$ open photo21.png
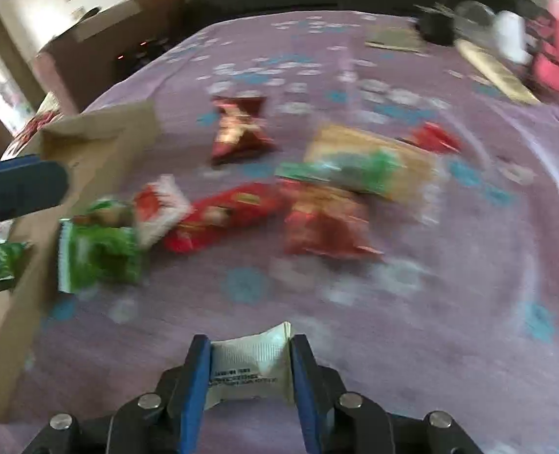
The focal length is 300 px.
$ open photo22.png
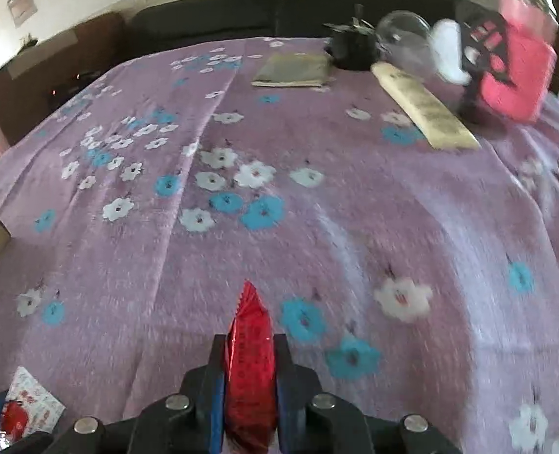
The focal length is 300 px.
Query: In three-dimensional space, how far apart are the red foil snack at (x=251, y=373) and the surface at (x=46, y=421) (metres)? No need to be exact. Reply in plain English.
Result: The direct distance between the red foil snack at (x=251, y=373) and the surface at (x=46, y=421) works out to 0.12 m.
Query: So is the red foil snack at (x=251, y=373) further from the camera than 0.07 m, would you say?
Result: yes
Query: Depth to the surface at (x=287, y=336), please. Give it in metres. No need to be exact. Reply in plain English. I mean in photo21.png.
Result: From where the picture was taken, the surface at (x=287, y=336) is about 0.11 m away.
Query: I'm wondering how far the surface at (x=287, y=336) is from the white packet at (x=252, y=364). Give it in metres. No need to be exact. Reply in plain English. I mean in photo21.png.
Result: Taking depth into account, the white packet at (x=252, y=364) and the surface at (x=287, y=336) are 0.02 m apart.
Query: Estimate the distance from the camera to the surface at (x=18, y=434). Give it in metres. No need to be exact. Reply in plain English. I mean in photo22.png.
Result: From where the picture was taken, the surface at (x=18, y=434) is about 0.08 m away.
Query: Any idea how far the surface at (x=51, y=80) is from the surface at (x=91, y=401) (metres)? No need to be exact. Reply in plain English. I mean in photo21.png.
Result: The surface at (x=51, y=80) and the surface at (x=91, y=401) are 1.42 m apart.
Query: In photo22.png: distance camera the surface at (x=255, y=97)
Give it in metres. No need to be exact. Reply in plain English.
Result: The surface at (x=255, y=97) has a depth from the camera of 0.29 m.
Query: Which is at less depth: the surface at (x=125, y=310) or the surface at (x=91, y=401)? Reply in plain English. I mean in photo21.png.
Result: Comparing the surface at (x=125, y=310) and the surface at (x=91, y=401), the smaller distance from the camera belongs to the surface at (x=91, y=401).
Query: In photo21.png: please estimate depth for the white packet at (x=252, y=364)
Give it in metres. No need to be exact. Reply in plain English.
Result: The picture puts the white packet at (x=252, y=364) at a depth of 0.11 m.
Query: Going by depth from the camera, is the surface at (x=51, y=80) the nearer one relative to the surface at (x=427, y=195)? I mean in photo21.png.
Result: no
